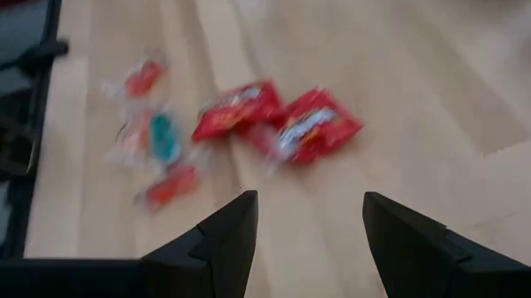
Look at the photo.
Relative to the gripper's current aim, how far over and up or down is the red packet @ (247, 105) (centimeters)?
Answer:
left 4.5 cm / up 0.5 cm
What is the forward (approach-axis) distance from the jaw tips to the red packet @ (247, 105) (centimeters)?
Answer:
15.6 cm
